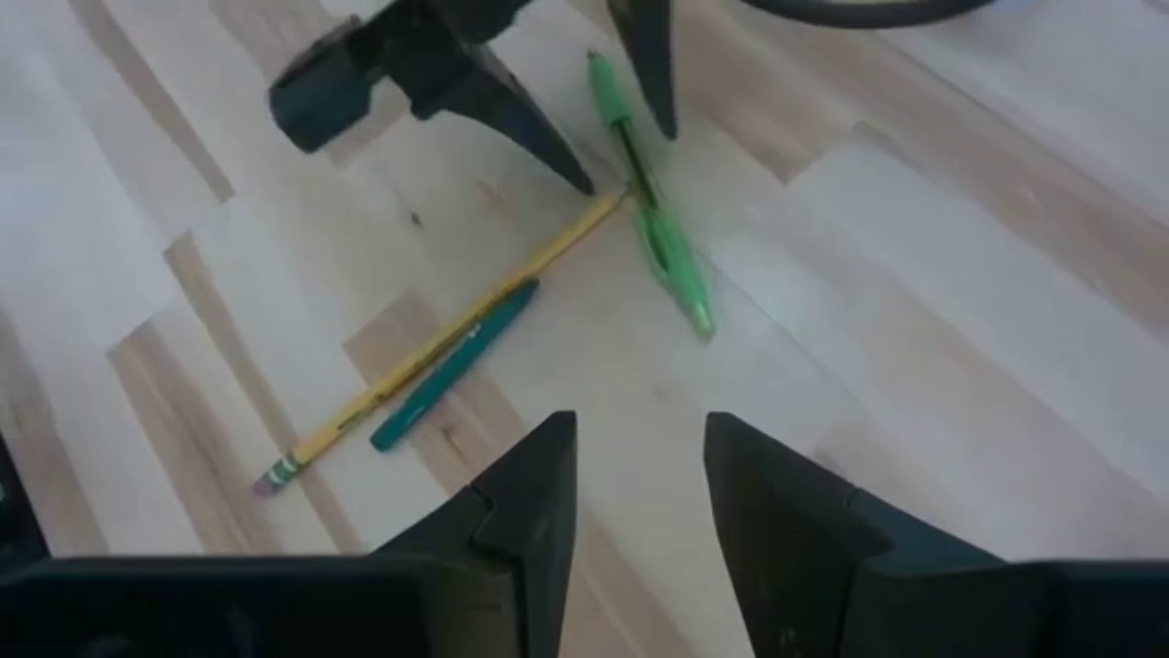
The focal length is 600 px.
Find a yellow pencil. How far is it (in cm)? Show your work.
Pixel: (298, 457)
Endpoints: (256, 493), (620, 193)
Size in pixels = sqrt((620 - 256)^2 + (493 - 193)^2) = 472 px
Physical size ≈ 18.9 cm
Distance = focal length * physical size / size in pixels = 600 * 18.9 / 472 = 24.0 cm
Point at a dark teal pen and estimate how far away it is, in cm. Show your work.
Pixel: (481, 337)
Endpoints: (375, 447), (537, 280)
Size in pixels = sqrt((537 - 375)^2 + (447 - 280)^2) = 233 px
Physical size ≈ 9.0 cm
Distance = focal length * physical size / size in pixels = 600 * 9.0 / 233 = 23.2 cm
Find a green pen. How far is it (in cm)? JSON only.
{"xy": [667, 249], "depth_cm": 23.4}
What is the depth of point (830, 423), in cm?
20.8
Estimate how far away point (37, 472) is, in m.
0.251
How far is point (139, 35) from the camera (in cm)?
32.2
